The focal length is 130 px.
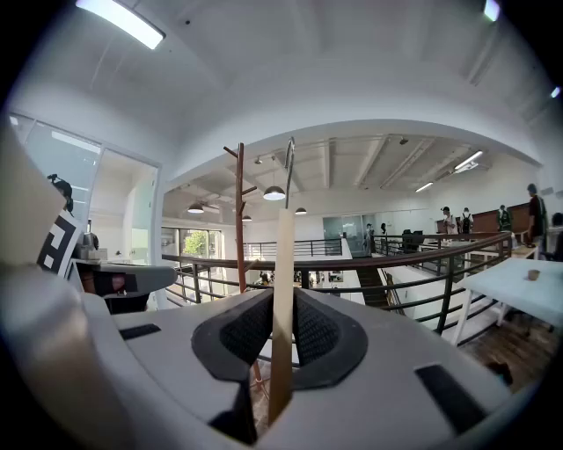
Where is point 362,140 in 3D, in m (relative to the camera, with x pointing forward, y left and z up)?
(3.047, -2.221, 2.352)

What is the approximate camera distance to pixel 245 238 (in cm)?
749.8

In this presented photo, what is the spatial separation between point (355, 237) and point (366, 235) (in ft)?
1.77

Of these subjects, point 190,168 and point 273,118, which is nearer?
point 273,118

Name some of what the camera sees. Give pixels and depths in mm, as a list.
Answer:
- coat rack [238,219]: 638 mm

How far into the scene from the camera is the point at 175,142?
1780 millimetres

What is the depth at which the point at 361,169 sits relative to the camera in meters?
4.63

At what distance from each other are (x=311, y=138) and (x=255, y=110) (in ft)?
2.63

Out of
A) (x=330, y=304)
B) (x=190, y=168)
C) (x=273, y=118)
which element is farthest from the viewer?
(x=190, y=168)

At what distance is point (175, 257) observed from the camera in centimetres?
163.3

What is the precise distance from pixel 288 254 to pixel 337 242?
6.71 m

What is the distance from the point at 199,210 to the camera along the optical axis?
12.941 feet

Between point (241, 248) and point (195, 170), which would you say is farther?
point (195, 170)

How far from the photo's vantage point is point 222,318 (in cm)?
5.9

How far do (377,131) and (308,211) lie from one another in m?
5.51

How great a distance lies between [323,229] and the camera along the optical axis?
638.2cm

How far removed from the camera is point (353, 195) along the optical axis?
5917mm

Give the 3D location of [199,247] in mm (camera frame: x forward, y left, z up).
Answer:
(5810, 4127, -1160)
